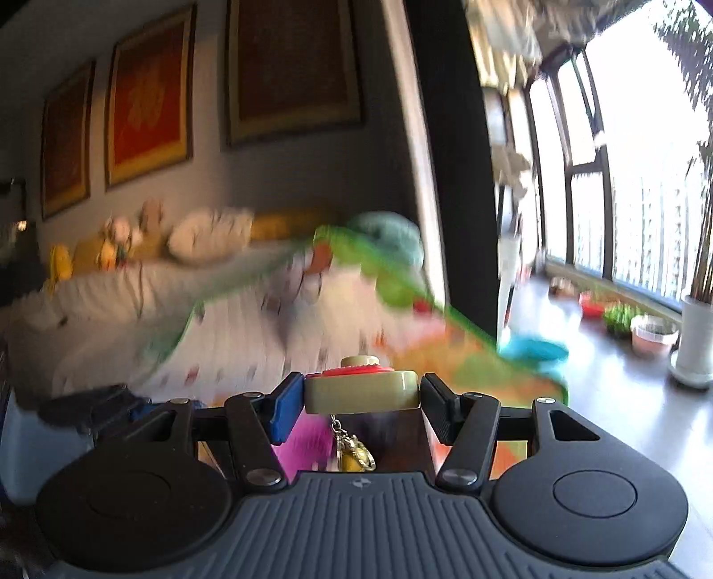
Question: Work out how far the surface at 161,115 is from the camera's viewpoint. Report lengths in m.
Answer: about 1.406 m

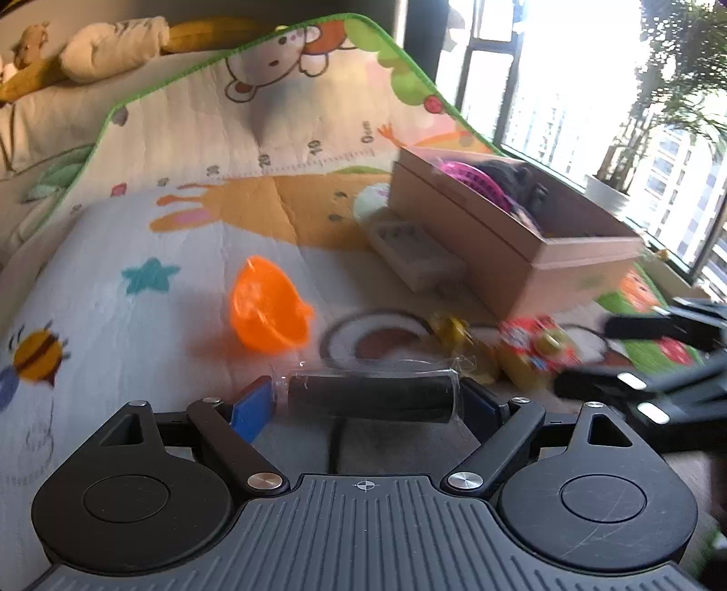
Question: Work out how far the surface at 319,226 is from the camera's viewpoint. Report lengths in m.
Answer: about 0.304 m

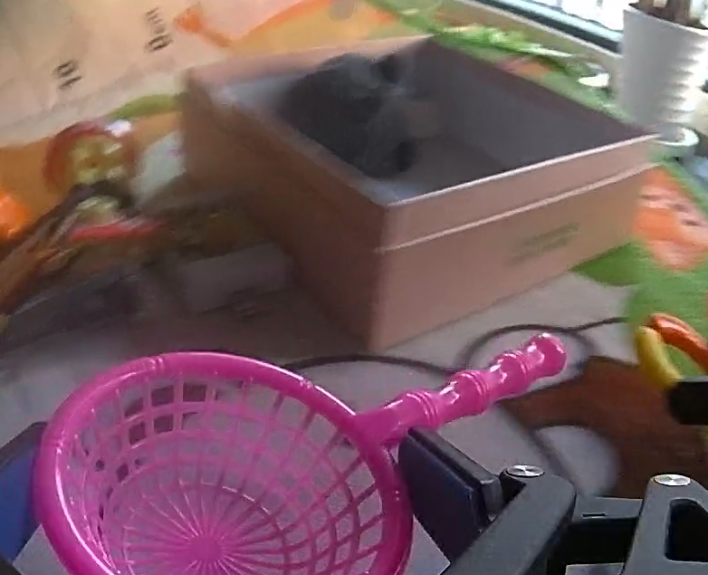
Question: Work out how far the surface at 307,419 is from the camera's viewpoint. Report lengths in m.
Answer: about 0.150 m

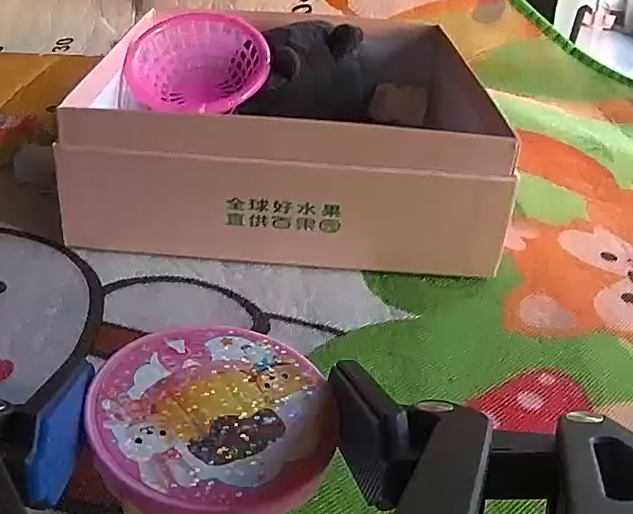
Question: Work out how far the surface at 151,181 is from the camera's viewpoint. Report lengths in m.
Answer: about 0.279 m

